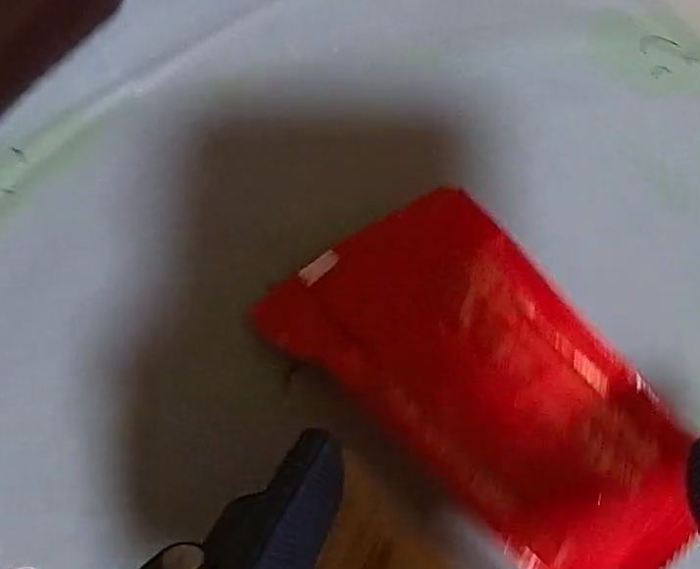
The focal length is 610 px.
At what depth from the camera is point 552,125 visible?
0.168 m

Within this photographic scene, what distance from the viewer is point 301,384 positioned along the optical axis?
0.144m

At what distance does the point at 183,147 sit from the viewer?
163mm

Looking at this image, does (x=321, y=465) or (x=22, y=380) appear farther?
(x=22, y=380)

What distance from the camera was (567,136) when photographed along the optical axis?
0.167 meters

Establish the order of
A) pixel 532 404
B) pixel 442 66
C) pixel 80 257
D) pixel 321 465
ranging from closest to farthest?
pixel 321 465 → pixel 532 404 → pixel 80 257 → pixel 442 66

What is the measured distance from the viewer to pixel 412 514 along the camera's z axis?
134 mm

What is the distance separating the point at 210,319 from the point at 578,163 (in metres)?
0.111

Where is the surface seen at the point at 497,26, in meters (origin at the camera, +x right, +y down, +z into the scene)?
(0.045, -0.084, 0.180)

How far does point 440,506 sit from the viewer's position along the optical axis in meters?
0.135

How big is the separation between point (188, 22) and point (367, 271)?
107 mm

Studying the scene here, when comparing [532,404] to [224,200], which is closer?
[532,404]

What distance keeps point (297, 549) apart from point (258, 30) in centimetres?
14.9

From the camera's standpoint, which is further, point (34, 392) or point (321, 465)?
point (34, 392)

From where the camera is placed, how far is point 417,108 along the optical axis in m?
0.168

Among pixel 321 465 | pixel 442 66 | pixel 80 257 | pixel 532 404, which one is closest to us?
pixel 321 465

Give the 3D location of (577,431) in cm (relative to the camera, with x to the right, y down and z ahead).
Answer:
(5.1, 3.4, 12.7)

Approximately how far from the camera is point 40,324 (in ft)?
0.481

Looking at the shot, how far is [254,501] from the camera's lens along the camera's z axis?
0.093m

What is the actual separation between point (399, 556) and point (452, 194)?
9.0 cm

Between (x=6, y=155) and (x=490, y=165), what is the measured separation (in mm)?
149

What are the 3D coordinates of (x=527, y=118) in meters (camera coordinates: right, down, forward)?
(0.051, -0.050, 0.168)

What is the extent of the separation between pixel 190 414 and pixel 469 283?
0.245 ft
